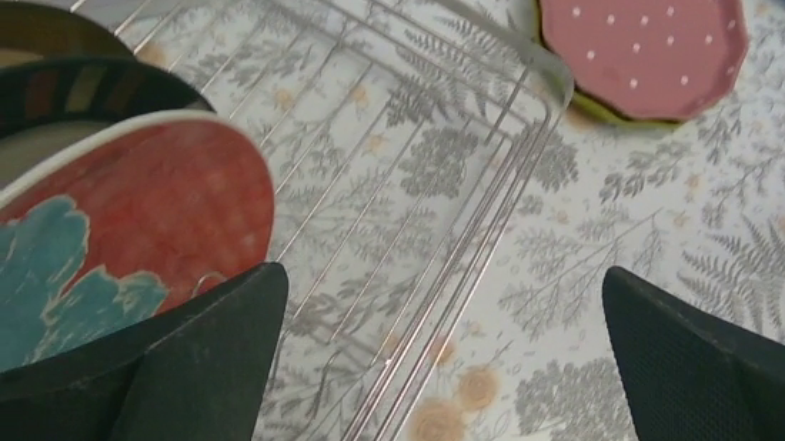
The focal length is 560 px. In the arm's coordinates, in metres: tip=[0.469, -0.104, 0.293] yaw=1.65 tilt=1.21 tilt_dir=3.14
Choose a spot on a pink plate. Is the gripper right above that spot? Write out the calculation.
Pink plate: pixel (642, 9)
Where the gripper would land: (362, 348)
Error right in the image ≈ 0.227 m
Error up in the image ≈ 0.294 m
Image right, in the arm's axes = (cos(yaw), sin(yaw)) = (cos(1.65), sin(1.65)) = (-0.079, 0.997)
Image up, in the arm's axes = (-sin(yaw), cos(yaw)) = (-0.997, -0.079)
Move = error right * image right + error up * image up = 0.227 * (-0.079, 0.997) + 0.294 * (-0.997, -0.079) = (-0.311, 0.203) m
Goal = tip + move = (0.469, -0.104) + (-0.311, 0.203) = (0.158, 0.099) m
Length of the move = sqrt((-0.311)^2 + 0.203^2) = 0.371 m
Lined up (within 0.02 m)? 0.371 >= 0.02, so no
